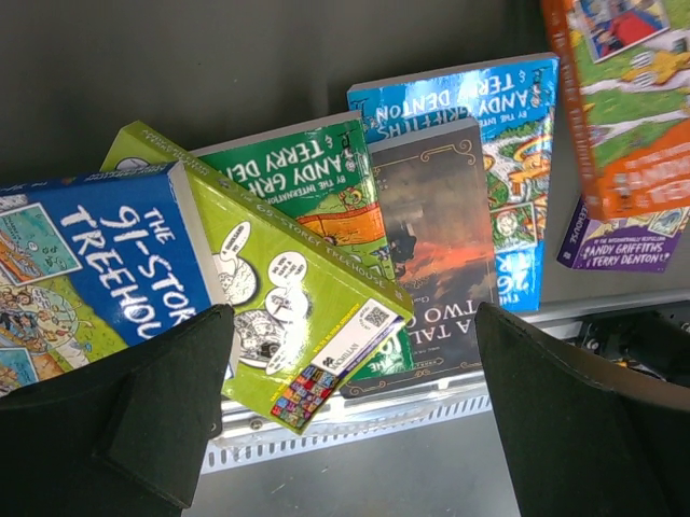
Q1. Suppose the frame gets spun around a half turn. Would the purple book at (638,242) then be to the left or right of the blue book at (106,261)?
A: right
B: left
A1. B: left

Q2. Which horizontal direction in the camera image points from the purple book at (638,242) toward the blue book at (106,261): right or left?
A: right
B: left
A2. B: left

